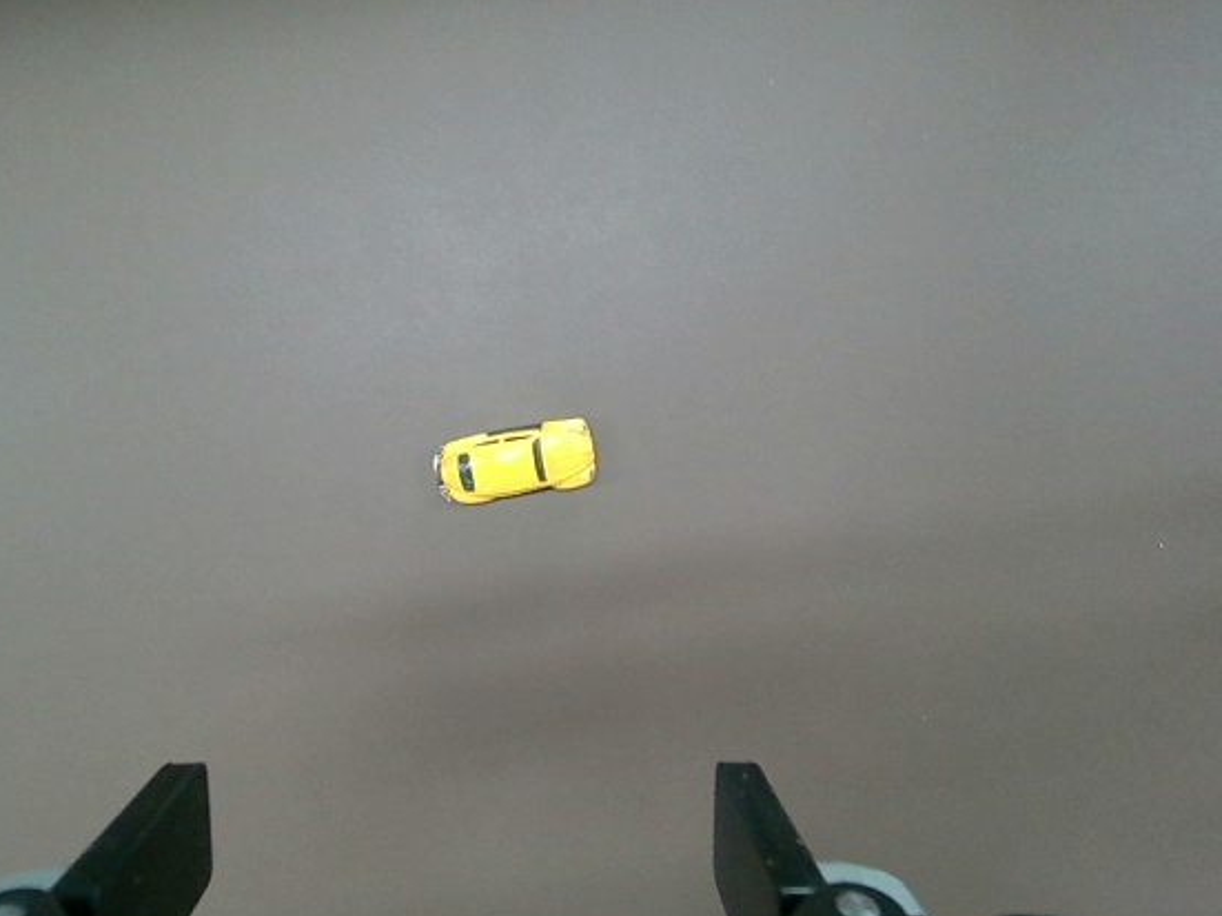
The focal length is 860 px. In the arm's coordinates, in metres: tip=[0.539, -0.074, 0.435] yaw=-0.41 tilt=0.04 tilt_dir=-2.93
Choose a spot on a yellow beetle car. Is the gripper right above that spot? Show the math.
Yellow beetle car: at (548, 455)
Where the gripper would land: (527, 475)
Gap right in the image: about 0.015 m
Gap up in the image: about 0.013 m
Image right, in the arm's axes = (cos(yaw), sin(yaw)) = (cos(-0.41), sin(-0.41)) = (0.917, -0.399)
Image up, in the arm's axes = (-sin(yaw), cos(yaw)) = (0.399, 0.917)
Move = gap right * image right + gap up * image up = 0.015 * (0.917, -0.399) + 0.013 * (0.399, 0.917) = (0.019, 0.006) m
New position = tip + move = (0.539, -0.074) + (0.019, 0.006) = (0.558, -0.068) m
Length of the move = sqrt(0.019^2 + 0.006^2) = 0.01992 m
Lined up (within 0.02 m)? 0.01992 < 0.02, so yes
